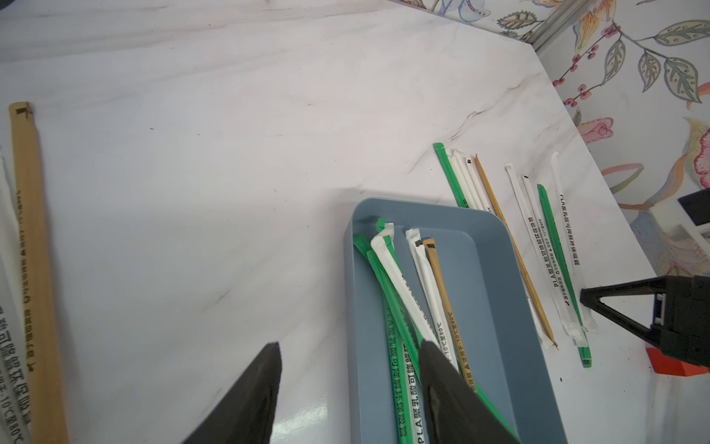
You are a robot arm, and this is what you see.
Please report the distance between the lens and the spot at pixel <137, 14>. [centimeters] 25.1 cm, roughly.
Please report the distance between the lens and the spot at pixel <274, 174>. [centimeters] 24.3 cm, roughly.
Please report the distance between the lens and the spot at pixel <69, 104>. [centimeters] 20.1 cm, roughly.
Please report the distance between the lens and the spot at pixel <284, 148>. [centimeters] 25.7 cm, roughly.
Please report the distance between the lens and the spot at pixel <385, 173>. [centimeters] 29.2 cm, roughly.
